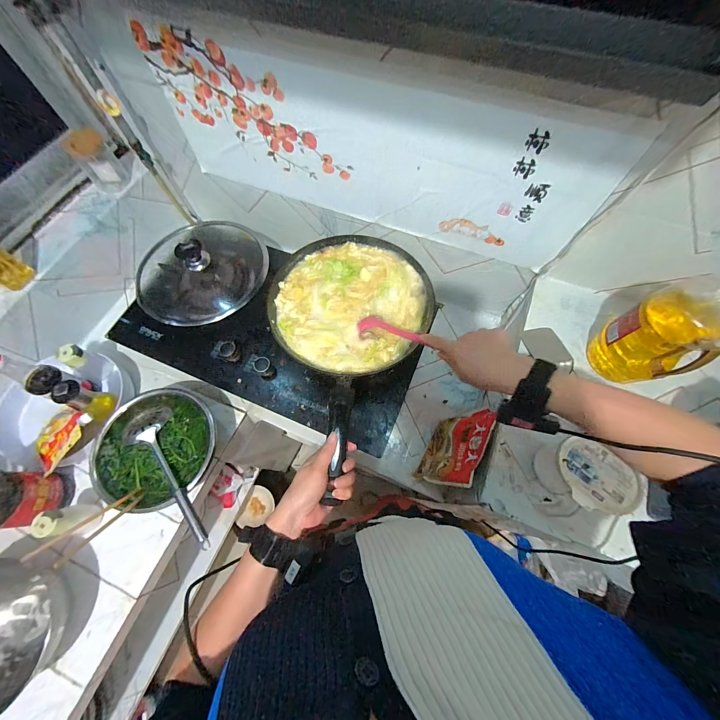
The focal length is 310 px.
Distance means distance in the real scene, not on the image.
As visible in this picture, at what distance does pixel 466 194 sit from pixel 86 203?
2.905ft

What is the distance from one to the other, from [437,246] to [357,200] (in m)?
0.204

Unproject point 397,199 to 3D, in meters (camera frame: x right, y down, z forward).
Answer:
(0.077, -0.328, 0.626)

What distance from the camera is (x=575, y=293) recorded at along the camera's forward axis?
61.8cm

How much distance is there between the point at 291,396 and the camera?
26.17 inches

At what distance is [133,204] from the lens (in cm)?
79.7

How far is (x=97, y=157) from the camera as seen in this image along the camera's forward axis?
714 mm

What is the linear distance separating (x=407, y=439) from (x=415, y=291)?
0.341m

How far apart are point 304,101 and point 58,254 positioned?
641 millimetres

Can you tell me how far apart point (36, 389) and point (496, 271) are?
997mm

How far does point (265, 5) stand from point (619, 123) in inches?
20.59

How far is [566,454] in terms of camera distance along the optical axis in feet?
1.418

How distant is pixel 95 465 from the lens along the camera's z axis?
2.008ft

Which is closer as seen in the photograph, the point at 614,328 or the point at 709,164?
the point at 709,164

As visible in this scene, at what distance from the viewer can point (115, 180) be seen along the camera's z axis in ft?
2.523

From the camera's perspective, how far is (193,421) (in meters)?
0.644

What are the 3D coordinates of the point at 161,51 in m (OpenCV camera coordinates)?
(-0.355, -0.550, 0.546)

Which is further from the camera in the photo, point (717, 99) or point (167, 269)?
point (167, 269)

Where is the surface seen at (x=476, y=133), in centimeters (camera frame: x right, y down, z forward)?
(18.3, -35.5, 48.0)

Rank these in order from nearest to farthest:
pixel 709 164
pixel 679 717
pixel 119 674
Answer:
pixel 679 717
pixel 709 164
pixel 119 674

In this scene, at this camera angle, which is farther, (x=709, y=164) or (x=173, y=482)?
(x=173, y=482)

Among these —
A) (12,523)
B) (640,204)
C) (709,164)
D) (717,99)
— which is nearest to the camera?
(717,99)

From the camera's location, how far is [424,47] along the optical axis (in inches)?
17.43
